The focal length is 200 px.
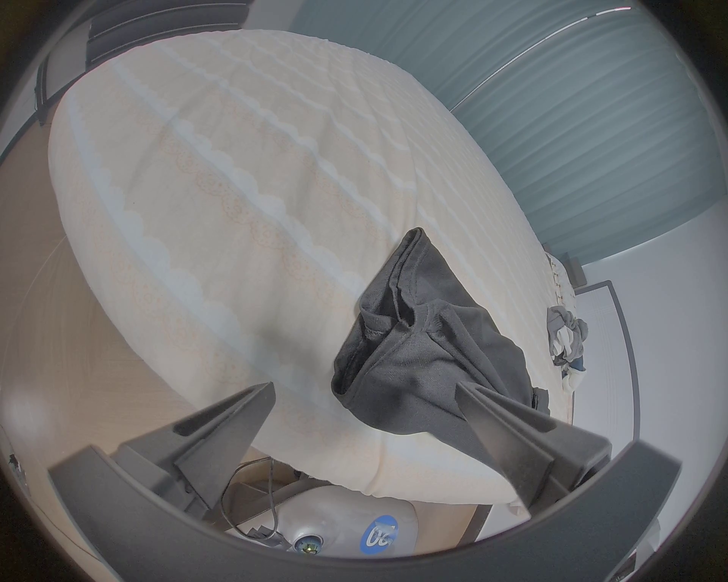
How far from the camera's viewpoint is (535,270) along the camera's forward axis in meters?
0.627

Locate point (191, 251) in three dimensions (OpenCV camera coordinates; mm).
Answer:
(-99, -23, 90)

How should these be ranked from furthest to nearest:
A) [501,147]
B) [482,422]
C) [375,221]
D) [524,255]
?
[501,147], [524,255], [375,221], [482,422]

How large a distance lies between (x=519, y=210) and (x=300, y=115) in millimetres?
1240

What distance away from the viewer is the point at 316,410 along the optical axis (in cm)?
10.8

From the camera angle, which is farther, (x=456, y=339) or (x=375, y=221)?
(x=375, y=221)

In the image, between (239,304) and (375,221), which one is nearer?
(239,304)

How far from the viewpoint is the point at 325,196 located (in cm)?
15.3

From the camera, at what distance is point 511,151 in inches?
39.70

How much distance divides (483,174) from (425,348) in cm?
73.0

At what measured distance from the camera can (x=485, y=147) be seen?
1093 millimetres

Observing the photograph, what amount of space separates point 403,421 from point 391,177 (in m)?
0.242

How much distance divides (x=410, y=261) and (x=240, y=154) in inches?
6.46

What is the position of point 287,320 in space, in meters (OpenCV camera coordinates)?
(-0.045, 0.018, 0.113)

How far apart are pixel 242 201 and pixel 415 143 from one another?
323mm

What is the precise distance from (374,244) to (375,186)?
0.240 ft

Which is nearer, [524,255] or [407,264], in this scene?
[407,264]

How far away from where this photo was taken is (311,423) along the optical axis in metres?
0.106

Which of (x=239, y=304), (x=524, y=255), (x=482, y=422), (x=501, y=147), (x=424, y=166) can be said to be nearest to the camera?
(x=482, y=422)

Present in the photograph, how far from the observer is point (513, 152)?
1.000 meters

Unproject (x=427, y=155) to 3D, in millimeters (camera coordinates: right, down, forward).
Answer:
(117, -246, 303)

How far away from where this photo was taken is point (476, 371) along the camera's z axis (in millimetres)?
151

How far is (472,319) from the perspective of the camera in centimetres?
18.2
